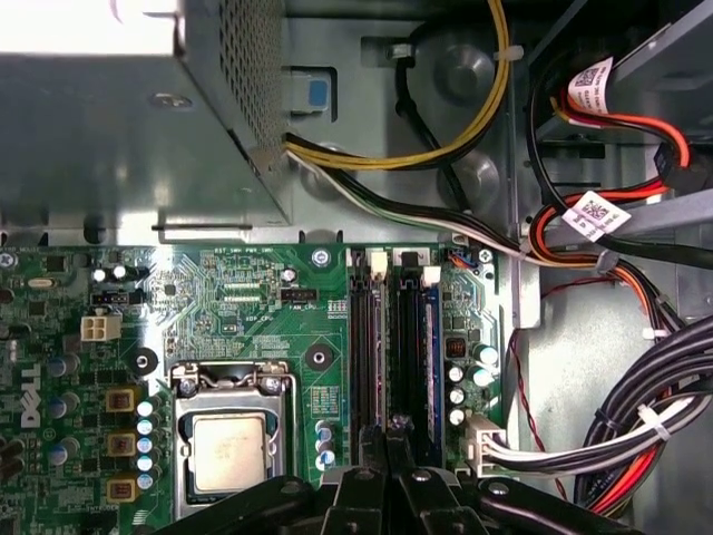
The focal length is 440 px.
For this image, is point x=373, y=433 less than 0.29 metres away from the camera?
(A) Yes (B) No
A
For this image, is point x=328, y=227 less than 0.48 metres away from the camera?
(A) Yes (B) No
A
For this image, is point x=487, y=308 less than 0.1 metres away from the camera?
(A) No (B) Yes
A
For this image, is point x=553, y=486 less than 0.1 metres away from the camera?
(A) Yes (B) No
B
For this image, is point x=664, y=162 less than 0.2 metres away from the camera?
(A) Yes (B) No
A
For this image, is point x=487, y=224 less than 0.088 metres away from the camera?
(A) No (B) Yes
A
